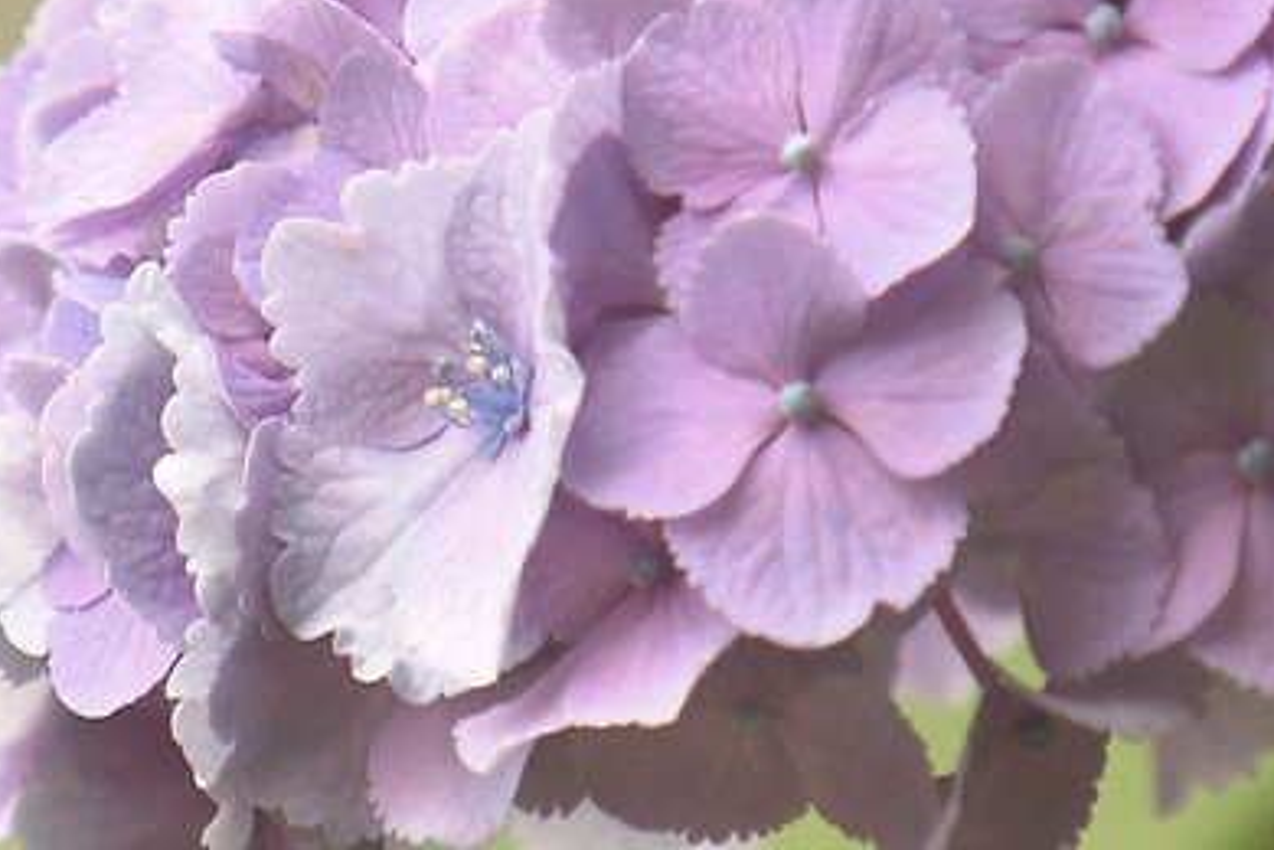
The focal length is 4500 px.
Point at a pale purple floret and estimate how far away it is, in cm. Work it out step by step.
Pixel: (423, 410)
Edge pixels: (396, 684), (442, 161)
Span in pixels = sqrt((442 - 396)^2 + (684 - 161)^2) = 525 px
Real span ≈ 4.6 cm
Distance from the camera = focal length * real span / span in pixels = 4500 * 4.6 / 525 = 39.4 cm
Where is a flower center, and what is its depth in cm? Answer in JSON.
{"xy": [481, 390], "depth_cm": 39.7}
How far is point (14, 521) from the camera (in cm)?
43.2
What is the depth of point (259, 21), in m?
0.43
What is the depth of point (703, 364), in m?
0.39
